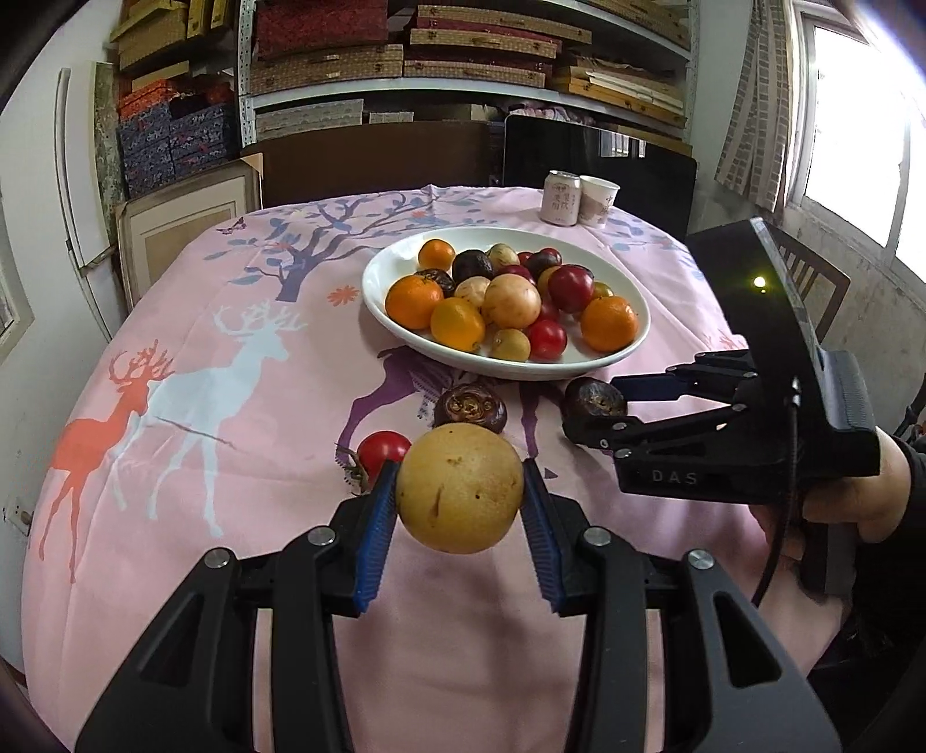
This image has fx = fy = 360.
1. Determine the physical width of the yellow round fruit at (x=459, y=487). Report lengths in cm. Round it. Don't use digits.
four centimetres
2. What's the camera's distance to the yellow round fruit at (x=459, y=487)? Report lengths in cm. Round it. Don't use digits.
ten centimetres
